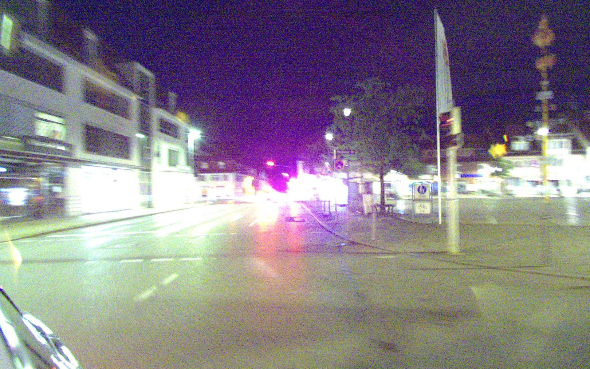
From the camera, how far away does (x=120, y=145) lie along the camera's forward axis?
2660cm

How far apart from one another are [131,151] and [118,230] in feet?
55.2

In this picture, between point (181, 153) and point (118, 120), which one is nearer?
point (118, 120)

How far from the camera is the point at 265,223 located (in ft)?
46.2

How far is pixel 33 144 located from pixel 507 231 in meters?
21.0

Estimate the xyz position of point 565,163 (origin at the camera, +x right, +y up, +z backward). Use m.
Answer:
(43.49, 3.14, -48.39)

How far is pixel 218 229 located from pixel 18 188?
18.0 meters

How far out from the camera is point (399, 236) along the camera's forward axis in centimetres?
907

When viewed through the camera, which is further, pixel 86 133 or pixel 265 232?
pixel 86 133

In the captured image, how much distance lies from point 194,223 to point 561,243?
46.1 feet

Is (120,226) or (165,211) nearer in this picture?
(120,226)

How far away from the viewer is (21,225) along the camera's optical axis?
49.5 feet

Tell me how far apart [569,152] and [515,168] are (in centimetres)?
789

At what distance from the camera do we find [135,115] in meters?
28.6

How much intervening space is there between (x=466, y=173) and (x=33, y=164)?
56007 mm

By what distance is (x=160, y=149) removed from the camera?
33.8 m

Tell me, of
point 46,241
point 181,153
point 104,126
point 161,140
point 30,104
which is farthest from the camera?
point 181,153

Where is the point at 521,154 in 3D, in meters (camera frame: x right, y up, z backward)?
(37.69, 4.55, -50.02)

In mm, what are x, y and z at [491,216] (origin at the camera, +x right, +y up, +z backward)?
(8386, -1340, -12790)

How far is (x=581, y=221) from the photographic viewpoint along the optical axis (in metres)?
10.1

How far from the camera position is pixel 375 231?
1025 cm

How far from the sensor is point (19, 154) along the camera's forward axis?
637 inches

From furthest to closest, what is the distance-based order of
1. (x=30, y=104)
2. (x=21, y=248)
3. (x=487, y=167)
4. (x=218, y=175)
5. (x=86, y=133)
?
(x=218, y=175), (x=487, y=167), (x=86, y=133), (x=30, y=104), (x=21, y=248)
